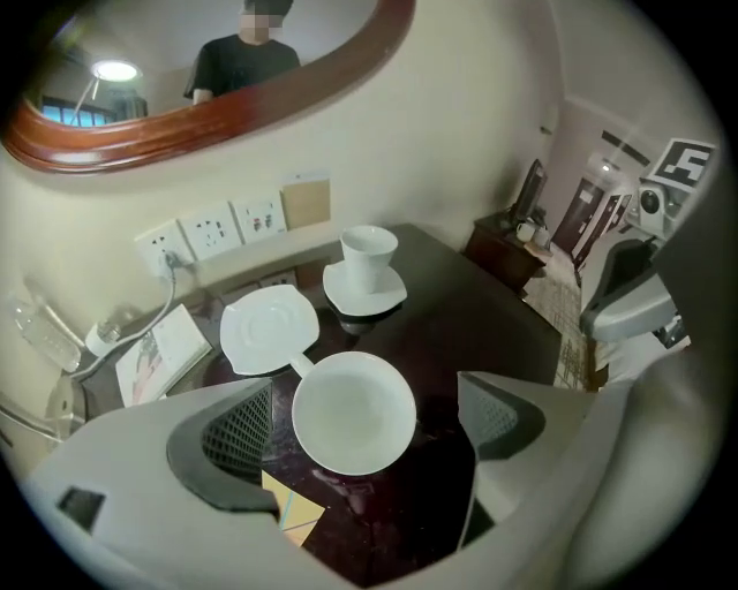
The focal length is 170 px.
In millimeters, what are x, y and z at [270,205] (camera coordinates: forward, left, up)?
(284, 177, 162)

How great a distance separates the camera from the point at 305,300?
271 millimetres

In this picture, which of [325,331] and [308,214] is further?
[308,214]

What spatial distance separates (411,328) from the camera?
268 mm

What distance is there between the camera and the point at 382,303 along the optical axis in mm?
287

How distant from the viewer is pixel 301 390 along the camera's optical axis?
0.367 feet

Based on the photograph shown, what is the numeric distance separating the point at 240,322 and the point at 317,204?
27.6cm

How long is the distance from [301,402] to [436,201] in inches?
28.16

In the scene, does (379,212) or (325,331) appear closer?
(325,331)

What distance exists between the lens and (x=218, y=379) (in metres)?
0.175

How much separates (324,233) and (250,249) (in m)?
0.172

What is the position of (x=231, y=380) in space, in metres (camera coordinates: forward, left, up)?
(0.179, 0.173, -0.115)

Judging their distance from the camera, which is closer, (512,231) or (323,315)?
(323,315)

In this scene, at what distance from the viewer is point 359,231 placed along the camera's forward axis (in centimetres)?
27.4

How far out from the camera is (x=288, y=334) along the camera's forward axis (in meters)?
0.229

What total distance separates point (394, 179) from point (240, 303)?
463mm

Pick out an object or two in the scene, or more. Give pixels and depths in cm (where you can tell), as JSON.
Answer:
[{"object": "empty saucer", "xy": [269, 327], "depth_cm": 23.3}, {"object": "dark table", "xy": [461, 333], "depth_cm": 27.0}, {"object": "cup", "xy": [352, 413]}]

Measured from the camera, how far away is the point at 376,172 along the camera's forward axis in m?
0.376
